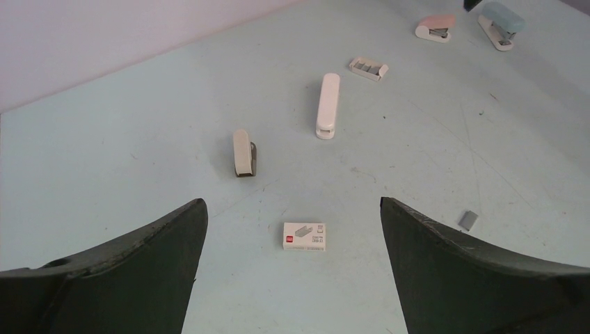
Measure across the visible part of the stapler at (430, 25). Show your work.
Real span ≈ 5.8 cm
Edge pixels: (419, 23), (449, 29)
Span in the image = √((449 - 419)² + (29 - 23)²) = 31 px
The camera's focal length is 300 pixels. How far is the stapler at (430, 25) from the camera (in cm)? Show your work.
Distance = focal length × real span / span in the image = 300 × 5.8 / 31 = 56.1 cm
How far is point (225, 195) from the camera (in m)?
0.44
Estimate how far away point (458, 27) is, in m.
0.60
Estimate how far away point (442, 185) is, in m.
0.42
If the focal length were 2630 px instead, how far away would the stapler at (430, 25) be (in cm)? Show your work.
Distance = focal length × real span / span in the image = 2630 × 5.8 / 31 = 492.1 cm
